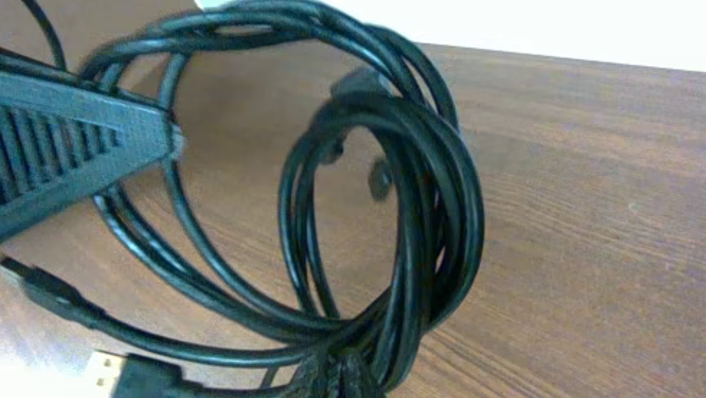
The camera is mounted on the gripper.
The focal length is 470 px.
The nearer to the camera, of the surface at [509, 90] and the surface at [114, 215], is the surface at [114, 215].
The camera's distance to the surface at [646, 55] comes out to 536 mm.
Depth-wise, of the surface at [651, 222] and the surface at [510, 59], the nearer is the surface at [651, 222].
Along the camera's viewing axis, the surface at [330, 287] is 490 mm out.
From the surface at [510, 59] to the surface at [509, 90] it is 61 mm.
The range from the camera to the surface at [659, 100] is 509 mm.
